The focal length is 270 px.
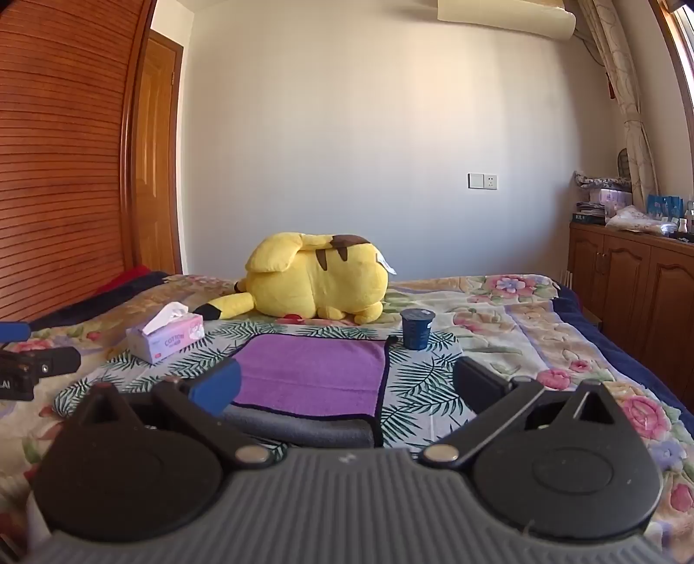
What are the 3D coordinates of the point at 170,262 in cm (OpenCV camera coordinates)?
(-167.1, -26.0, 213.6)

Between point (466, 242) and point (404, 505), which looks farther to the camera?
point (466, 242)

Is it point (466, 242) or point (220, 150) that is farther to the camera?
point (220, 150)

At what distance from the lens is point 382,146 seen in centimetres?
174.0

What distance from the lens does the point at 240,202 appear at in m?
2.107

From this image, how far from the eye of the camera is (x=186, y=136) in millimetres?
2060

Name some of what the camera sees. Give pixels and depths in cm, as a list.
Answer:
- wooden door (158,152): 175.2 cm

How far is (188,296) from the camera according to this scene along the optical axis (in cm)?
84.7

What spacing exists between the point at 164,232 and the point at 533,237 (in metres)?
3.128

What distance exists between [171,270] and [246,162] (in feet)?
4.002

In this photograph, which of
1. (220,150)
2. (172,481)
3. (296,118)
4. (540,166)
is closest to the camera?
(172,481)

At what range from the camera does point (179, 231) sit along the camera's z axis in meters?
2.268

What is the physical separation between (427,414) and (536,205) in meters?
1.962

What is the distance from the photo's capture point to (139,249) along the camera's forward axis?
853 millimetres

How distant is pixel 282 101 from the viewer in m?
1.785

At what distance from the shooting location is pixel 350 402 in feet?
1.224

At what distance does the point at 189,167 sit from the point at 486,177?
2.669 meters

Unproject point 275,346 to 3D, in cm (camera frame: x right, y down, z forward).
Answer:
(-15.3, 12.0, 55.2)
